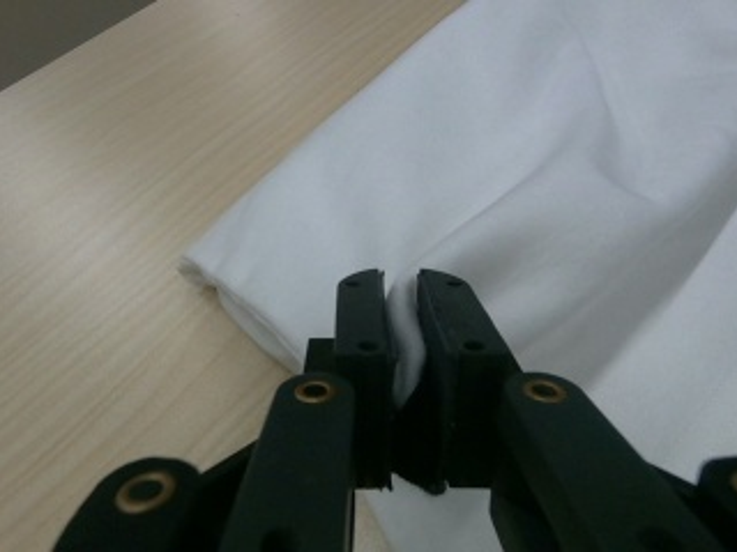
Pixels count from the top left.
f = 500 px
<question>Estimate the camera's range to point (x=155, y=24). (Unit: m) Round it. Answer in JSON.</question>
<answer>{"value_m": 0.40}</answer>
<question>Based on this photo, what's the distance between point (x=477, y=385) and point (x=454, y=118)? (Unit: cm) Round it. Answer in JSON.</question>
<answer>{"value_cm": 14}</answer>
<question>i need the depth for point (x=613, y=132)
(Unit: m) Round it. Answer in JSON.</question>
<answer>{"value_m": 0.19}</answer>
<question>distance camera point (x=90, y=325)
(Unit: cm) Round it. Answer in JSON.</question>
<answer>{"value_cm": 20}</answer>
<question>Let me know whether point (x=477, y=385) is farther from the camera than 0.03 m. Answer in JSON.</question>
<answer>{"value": true}</answer>
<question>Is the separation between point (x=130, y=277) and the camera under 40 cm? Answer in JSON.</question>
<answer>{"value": true}</answer>
